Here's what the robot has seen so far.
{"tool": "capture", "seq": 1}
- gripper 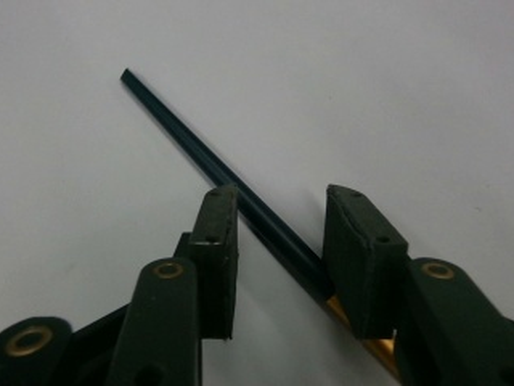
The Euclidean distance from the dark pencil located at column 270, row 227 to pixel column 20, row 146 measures 3.6 inches.
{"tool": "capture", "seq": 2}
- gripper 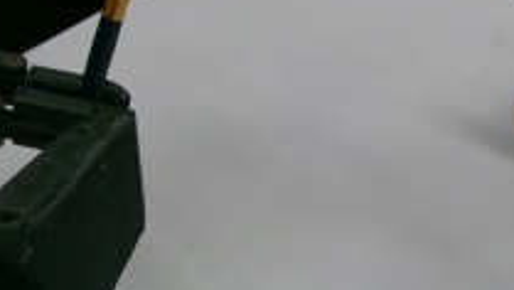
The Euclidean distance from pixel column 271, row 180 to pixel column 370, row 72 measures 4.3 inches.
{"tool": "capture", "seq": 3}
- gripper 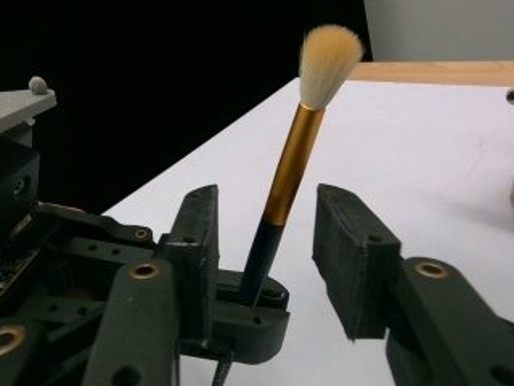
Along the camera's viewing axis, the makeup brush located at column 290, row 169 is 3.7 inches out.
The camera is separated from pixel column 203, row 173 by 18.9 inches.
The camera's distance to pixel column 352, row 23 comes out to 57.0 inches.
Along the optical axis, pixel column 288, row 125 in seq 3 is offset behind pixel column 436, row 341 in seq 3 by 17.1 inches.
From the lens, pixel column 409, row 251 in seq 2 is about 10.0 inches away.
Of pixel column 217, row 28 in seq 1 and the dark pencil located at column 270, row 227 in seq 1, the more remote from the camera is pixel column 217, row 28 in seq 1.
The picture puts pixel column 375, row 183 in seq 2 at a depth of 11.4 inches.
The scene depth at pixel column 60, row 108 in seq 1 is 5.0 inches.
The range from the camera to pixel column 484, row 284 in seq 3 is 8.8 inches.
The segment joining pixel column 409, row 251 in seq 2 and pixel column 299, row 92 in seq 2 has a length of 5.8 inches.
